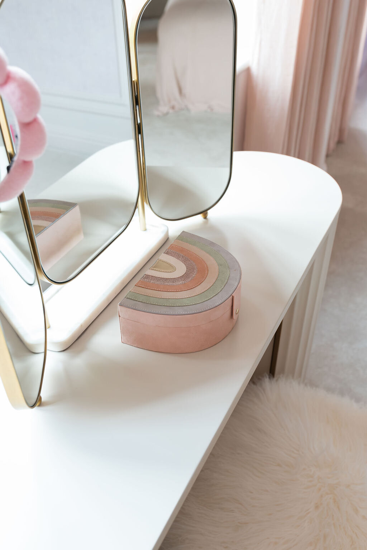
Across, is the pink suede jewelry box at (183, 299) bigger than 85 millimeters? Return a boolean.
true
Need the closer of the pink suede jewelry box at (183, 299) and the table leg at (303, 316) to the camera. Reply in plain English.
The pink suede jewelry box is in front.
